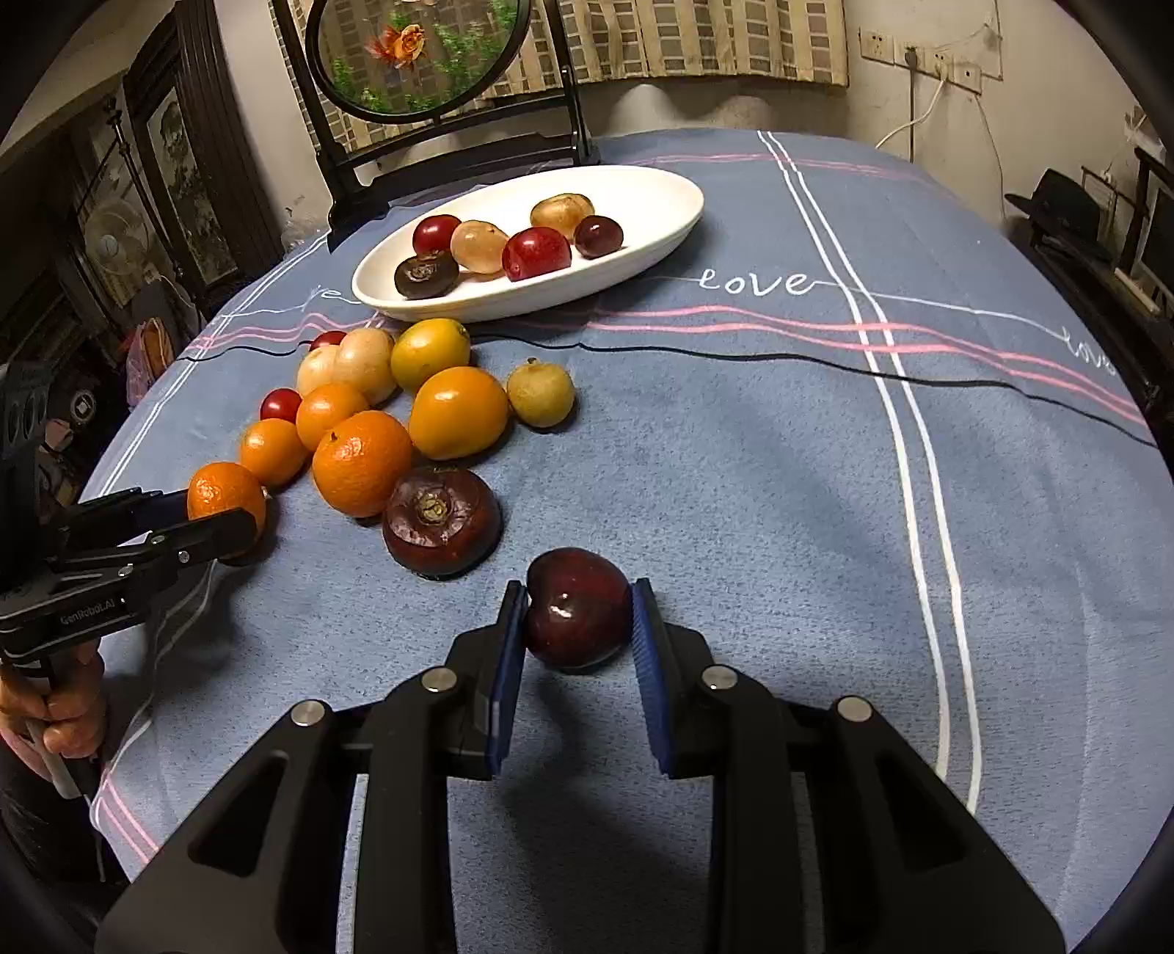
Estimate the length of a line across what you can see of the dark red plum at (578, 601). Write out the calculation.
Actual span ≈ 3.4 cm
Endpoints: (576, 672), (581, 548)
Apparent span = sqrt((581 - 576)^2 + (672 - 548)^2) = 124 px
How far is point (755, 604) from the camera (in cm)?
12.3
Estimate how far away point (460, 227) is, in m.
0.260
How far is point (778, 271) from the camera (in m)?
0.227
